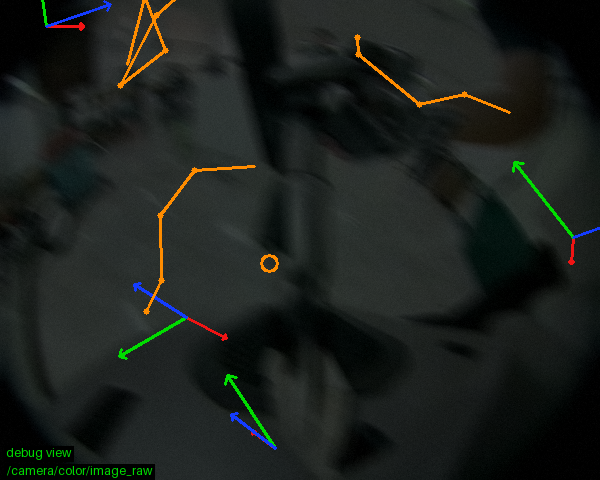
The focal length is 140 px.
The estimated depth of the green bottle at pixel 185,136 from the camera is 783 mm.
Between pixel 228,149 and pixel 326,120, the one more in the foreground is pixel 326,120.
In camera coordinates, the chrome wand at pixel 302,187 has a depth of 111 mm.
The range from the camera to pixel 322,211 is 111 mm.
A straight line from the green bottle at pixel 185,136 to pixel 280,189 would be 1336 mm long.
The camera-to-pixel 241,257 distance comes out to 414 mm.
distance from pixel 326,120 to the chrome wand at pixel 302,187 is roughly 87 mm
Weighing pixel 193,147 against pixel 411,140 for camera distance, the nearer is pixel 411,140.
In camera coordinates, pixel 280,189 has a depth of 111 mm.
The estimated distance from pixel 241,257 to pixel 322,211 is 369 mm.
